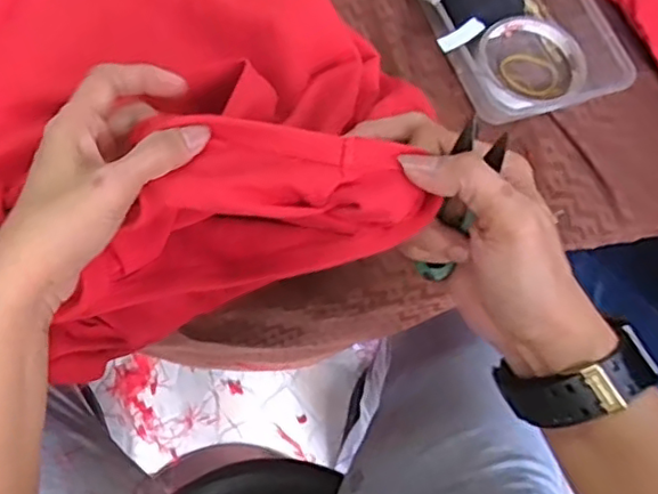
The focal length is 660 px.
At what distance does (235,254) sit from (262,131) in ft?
0.29

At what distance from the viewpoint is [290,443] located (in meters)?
1.08

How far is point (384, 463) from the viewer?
0.61m

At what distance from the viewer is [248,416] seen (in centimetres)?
107.9

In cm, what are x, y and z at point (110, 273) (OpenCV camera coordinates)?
(-13.6, 1.7, 39.2)

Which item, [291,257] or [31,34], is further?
[31,34]

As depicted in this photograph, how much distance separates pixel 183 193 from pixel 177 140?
2.7 centimetres

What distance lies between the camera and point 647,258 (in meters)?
0.71

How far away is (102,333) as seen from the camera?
1.349 feet

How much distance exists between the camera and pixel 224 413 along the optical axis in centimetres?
107.3

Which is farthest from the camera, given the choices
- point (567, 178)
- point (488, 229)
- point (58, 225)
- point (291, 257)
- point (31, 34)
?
point (567, 178)

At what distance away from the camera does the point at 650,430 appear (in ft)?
1.18

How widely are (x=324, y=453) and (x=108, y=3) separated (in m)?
0.82

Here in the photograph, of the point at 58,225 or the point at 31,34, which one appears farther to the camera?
the point at 31,34

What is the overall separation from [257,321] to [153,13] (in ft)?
0.80

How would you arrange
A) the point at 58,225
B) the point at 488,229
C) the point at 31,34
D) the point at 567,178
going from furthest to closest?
1. the point at 567,178
2. the point at 31,34
3. the point at 488,229
4. the point at 58,225

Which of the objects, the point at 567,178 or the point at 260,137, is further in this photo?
the point at 567,178

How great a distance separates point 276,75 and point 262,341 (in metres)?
0.22

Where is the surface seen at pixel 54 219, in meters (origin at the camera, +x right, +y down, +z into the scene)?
(-0.127, -0.013, 0.286)

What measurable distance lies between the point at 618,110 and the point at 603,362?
0.31m

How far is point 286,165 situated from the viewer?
1.105ft

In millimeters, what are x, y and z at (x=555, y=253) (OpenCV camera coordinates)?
(99, 3, 340)

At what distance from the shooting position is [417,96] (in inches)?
18.53
